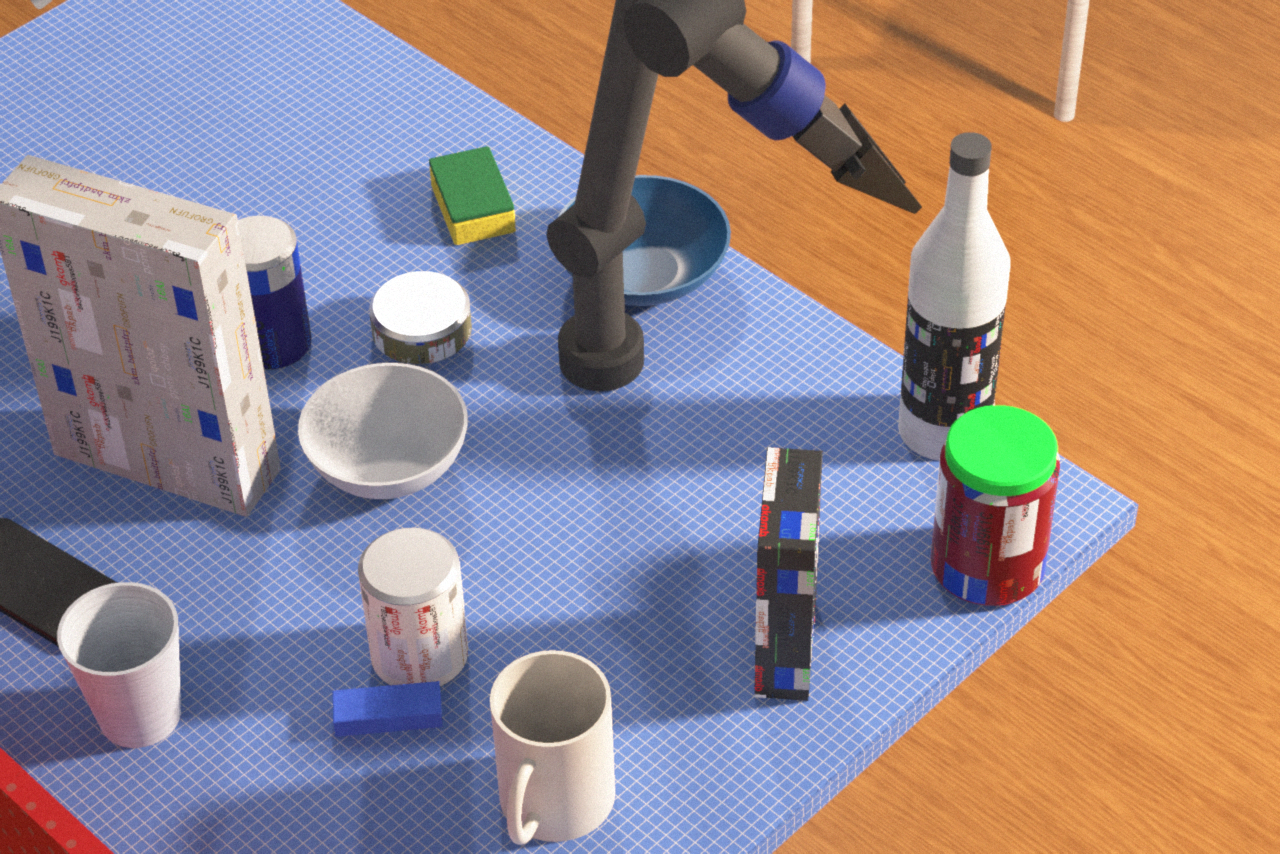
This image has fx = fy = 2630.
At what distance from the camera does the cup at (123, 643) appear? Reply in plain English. Estimated at 1.96 m.
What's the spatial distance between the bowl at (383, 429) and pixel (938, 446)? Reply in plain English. Somewhere around 0.45 m.
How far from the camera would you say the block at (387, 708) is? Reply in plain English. 1.95 m or so.
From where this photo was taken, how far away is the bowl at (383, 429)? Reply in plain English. It's about 2.16 m away.
